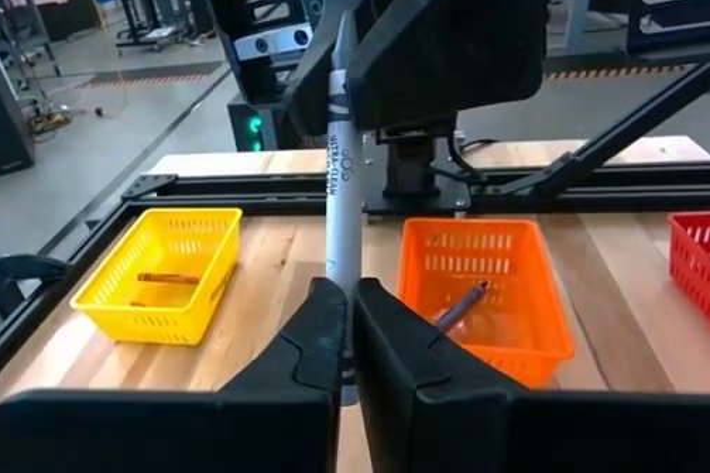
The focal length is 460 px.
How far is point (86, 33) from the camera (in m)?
5.822
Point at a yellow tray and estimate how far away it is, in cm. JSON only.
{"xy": [182, 240], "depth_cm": 50.8}
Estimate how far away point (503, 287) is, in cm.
41.3
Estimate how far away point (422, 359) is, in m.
0.066
